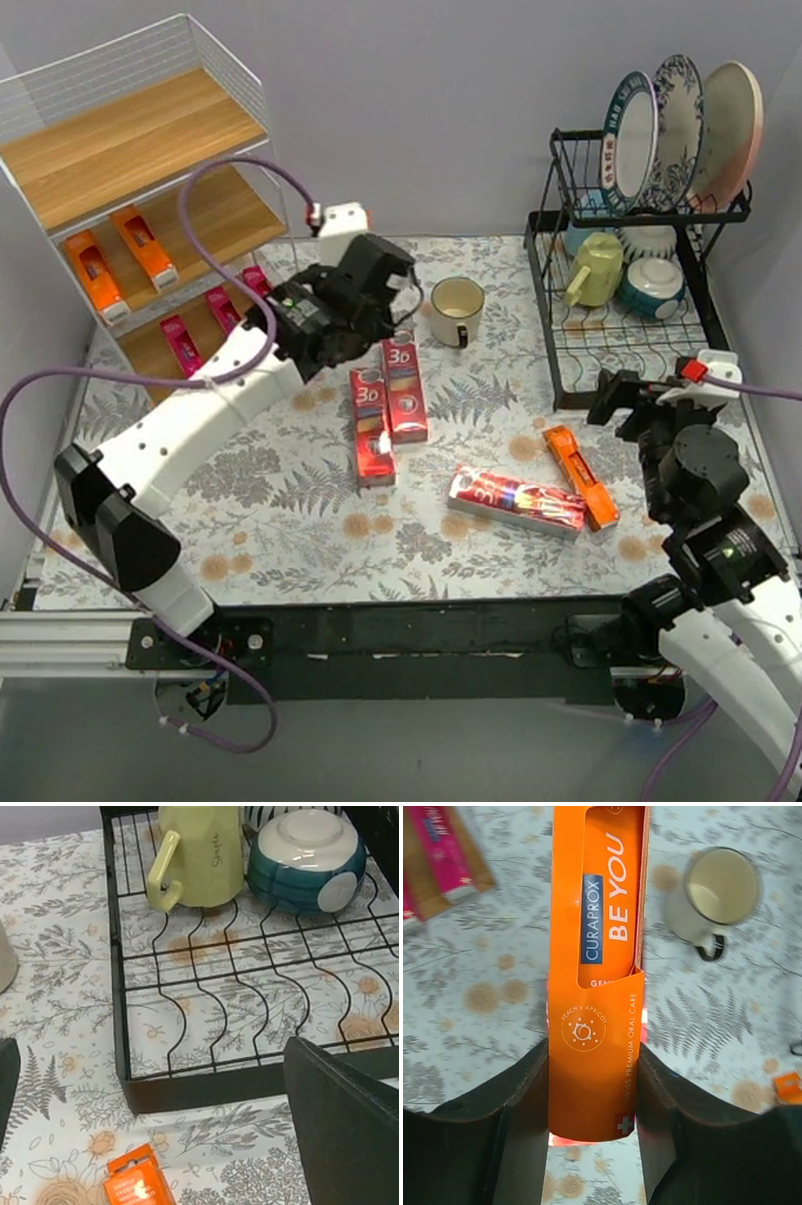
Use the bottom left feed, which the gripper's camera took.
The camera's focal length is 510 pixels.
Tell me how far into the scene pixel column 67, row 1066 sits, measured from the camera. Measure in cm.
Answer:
44 cm.
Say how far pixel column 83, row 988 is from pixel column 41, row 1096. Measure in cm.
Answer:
Around 12 cm, point to point.
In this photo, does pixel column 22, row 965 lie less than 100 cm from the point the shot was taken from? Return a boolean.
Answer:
True
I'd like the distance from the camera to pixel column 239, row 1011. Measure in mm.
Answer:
I'd estimate 461 mm.
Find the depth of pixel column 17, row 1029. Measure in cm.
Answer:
The camera is 47 cm from pixel column 17, row 1029.
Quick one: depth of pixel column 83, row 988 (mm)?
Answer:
491 mm, roughly.
